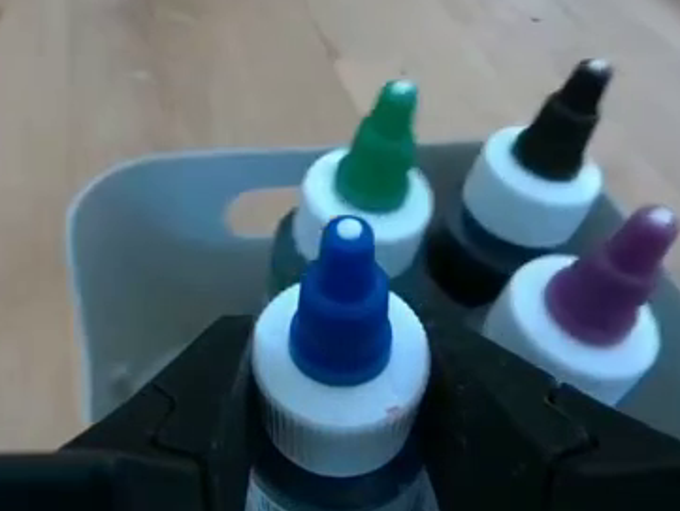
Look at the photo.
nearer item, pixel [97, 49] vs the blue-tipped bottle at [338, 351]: blue-tipped bottle at [338, 351]
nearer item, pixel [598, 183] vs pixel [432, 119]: pixel [598, 183]
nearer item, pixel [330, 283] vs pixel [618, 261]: pixel [330, 283]
